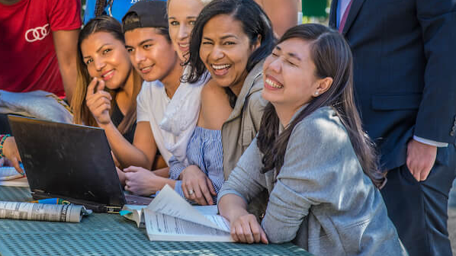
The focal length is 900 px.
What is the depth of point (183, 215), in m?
2.854
